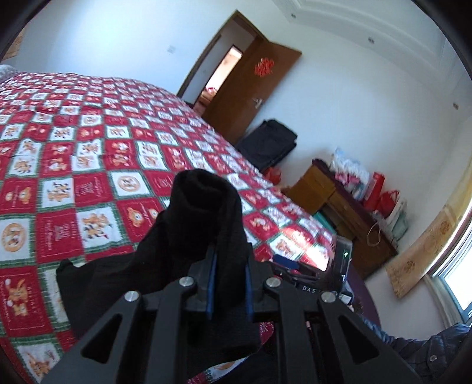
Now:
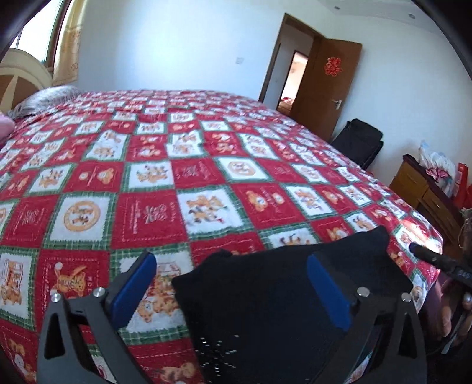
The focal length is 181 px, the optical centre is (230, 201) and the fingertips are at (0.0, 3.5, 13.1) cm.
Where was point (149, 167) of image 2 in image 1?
[56, 185]
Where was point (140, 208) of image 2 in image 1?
[51, 227]
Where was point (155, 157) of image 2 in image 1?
[62, 173]
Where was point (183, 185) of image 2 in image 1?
[81, 204]
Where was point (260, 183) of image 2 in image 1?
[141, 198]
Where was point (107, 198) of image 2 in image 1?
[28, 220]
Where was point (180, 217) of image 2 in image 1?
[78, 234]
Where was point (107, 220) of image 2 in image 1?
[31, 240]
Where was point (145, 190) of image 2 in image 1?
[54, 210]
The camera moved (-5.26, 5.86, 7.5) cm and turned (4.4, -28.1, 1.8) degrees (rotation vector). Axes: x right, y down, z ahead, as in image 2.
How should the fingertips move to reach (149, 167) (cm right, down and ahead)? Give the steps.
Same point in image 1: (56, 185)
Lens distortion: large, but it mostly cancels out here
With the camera's turn undone = (56, 185) rotated by (-4.4, 28.1, -1.8) degrees = (179, 204)
Shift in y = 204 - 167 = 37 px
Pixels from centre = 204 - 201 = 3 px
Depth = (focal length * move down - pixels from centre * move ahead) / shift = (181 * 5.86 - 3 * 7.5) / 37 = (1060.66 - 22.5) / 37 = 1038.16 / 37 = 28.1 cm
Right of the camera ~ -13.7 cm
Down from the camera ~ -5.7 cm
Offset = (right, down, depth) - fingertips = (-13.7, -5.7, 28.1) - (0.0, 3.5, 13.1) = (-13.7, -9.2, 15.0) cm
Between the fingers? no
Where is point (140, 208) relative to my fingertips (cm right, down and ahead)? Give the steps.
Same point in image 1: (51, 227)
Lens distortion: too large to triangulate
Depth by eye ~ 21.2 cm
Right of the camera ~ -11.5 cm
Down from the camera ~ 0.8 cm
Offset = (right, down, depth) - fingertips = (-11.5, 0.8, 21.2) - (0.0, 3.5, 13.1) = (-11.5, -2.7, 8.1) cm
Between the fingers? no
